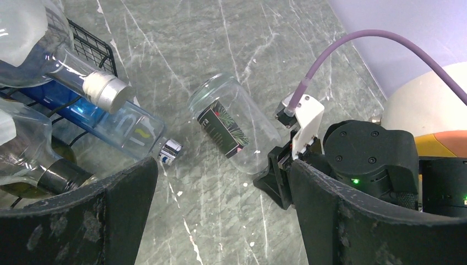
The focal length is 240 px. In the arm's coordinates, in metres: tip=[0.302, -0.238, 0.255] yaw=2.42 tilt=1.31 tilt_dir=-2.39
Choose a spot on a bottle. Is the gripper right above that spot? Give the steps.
Bottle: pixel (231, 130)
Going straight down, the gripper lands at: (170, 204)
Error right in the picture ≈ 0.064 m
Error up in the picture ≈ 0.099 m
Picture right, in the arm's axes = (cos(yaw), sin(yaw)) = (cos(2.42), sin(2.42)) = (-0.751, 0.661)
Picture up, in the arm's axes = (-sin(yaw), cos(yaw)) = (-0.661, -0.751)
Move = error right · picture right + error up · picture up = 0.064 · (-0.751, 0.661) + 0.099 · (-0.661, -0.751) = (-0.114, -0.032) m
Target = tip + move = (0.302, -0.238) + (-0.114, -0.032) = (0.188, -0.270) m
Distance to move = √((-0.114)² + (-0.032)²) = 0.118 m
Lined up (within 0.02 m)? 0.118 ≥ 0.02, so no
